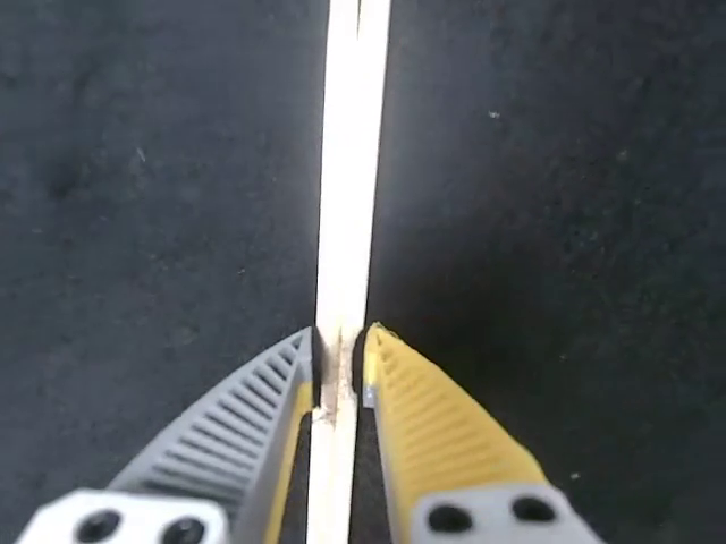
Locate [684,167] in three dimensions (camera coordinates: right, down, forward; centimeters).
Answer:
(7.7, -2.5, 12.2)

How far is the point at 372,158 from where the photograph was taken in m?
0.117

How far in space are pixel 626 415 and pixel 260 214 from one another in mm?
113

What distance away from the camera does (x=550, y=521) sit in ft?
0.252

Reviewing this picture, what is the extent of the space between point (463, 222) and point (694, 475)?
10.6cm

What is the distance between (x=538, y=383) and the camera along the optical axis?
0.452 feet

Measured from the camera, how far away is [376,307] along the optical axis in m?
0.126

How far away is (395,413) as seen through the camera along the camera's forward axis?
10.4 centimetres

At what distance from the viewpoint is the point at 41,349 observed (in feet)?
0.405

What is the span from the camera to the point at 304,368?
11.6cm

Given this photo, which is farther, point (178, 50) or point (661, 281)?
point (661, 281)

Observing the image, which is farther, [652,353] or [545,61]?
[652,353]

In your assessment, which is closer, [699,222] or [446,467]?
[446,467]

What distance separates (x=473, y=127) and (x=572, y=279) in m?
0.046

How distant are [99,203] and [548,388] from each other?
4.74 inches

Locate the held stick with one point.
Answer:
[346,170]

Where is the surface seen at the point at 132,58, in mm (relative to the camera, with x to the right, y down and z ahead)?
(-47, -44, 106)

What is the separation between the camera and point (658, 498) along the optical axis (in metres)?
0.152
